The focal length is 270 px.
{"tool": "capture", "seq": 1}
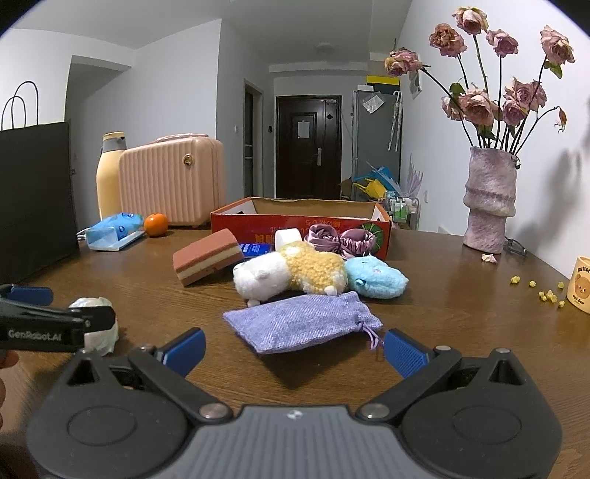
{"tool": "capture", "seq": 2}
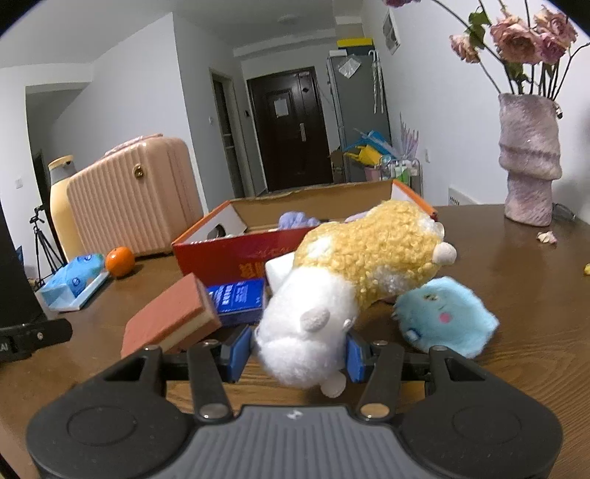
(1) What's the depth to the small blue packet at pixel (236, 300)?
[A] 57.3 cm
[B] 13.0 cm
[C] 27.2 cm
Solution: C
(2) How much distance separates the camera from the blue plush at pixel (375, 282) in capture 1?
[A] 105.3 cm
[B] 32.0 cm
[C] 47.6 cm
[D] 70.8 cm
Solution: B
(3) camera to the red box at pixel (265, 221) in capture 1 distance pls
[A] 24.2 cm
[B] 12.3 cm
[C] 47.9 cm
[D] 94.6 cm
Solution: C
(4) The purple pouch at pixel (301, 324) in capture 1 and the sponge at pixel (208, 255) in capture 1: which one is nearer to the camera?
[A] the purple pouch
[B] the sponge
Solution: A
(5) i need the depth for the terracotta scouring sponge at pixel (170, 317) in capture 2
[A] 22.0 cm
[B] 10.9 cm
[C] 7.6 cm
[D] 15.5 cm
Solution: A
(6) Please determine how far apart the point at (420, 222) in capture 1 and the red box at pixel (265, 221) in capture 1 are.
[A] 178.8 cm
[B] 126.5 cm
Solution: A
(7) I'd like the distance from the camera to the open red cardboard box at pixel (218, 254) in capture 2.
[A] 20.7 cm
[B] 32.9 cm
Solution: B
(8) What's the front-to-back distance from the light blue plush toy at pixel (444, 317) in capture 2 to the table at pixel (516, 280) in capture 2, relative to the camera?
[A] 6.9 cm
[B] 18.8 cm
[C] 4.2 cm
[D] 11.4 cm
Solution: A
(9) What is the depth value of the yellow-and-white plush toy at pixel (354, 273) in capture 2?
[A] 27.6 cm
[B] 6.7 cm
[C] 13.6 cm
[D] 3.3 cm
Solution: C
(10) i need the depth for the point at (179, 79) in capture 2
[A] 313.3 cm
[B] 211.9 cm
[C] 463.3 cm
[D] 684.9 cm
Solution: B
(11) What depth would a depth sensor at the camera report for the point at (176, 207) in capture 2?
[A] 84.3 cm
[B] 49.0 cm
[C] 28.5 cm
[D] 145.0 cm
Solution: B
